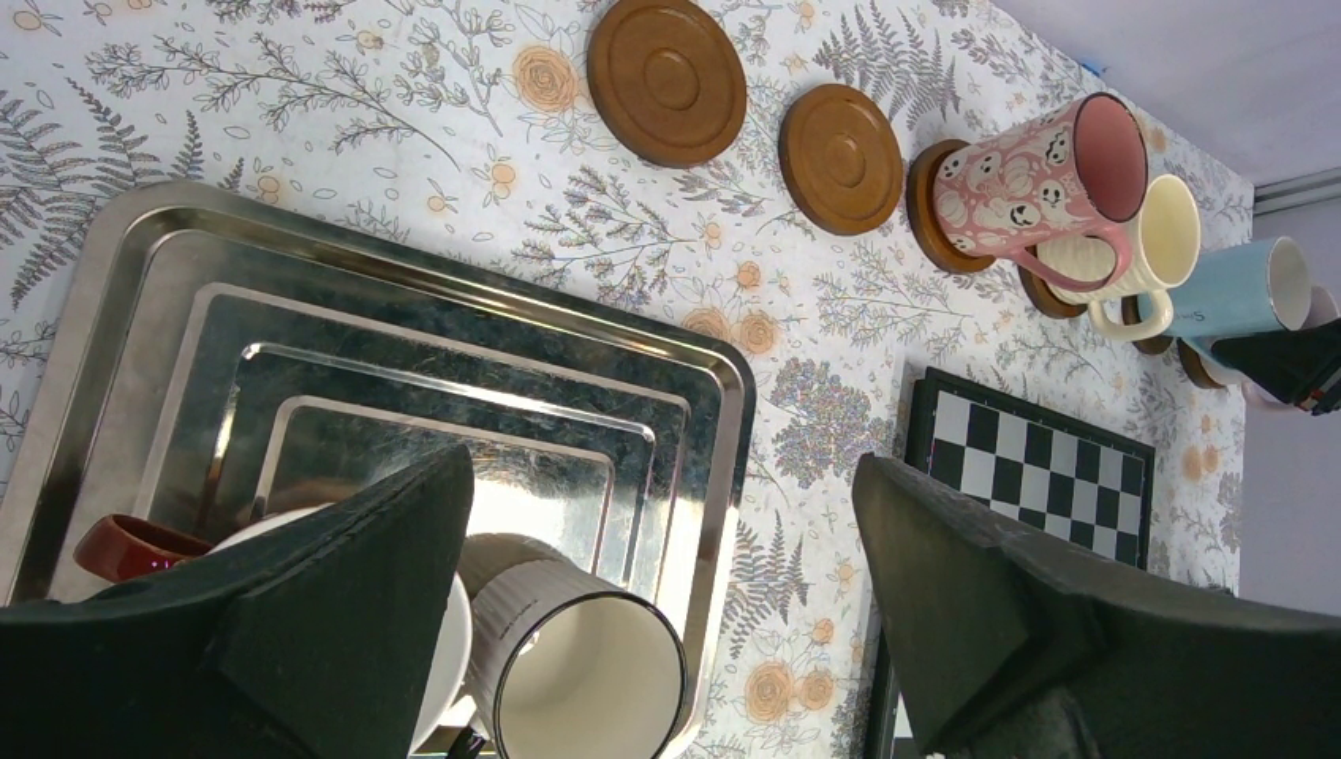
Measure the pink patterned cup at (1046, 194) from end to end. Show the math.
Actual span ≈ 12.7 cm
Endpoints: (1018, 127), (1087, 292)
Apparent span = √((1087 - 1018)² + (292 - 127)²) = 179 px
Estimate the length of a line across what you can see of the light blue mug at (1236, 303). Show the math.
Actual span ≈ 7.5 cm
Endpoints: (1230, 249), (1240, 334)
Apparent span = √((1240 - 1230)² + (334 - 249)²) = 86 px
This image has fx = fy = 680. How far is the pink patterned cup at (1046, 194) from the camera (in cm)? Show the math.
Distance = focal length · actual span / apparent span = 680 · 12.7 / 179 = 48.2 cm
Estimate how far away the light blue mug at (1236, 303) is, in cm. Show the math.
Distance = focal length · actual span / apparent span = 680 · 7.5 / 86 = 59.3 cm
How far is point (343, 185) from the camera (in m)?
0.344
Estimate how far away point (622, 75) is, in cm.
41.1
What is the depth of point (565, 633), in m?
0.343
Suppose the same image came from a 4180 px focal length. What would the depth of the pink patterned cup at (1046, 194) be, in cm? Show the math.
Distance = focal length · actual span / apparent span = 4180 · 12.7 / 179 = 296.6 cm
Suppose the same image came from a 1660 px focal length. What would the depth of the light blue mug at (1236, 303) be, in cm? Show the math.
Distance = focal length · actual span / apparent span = 1660 · 7.5 / 86 = 144.8 cm
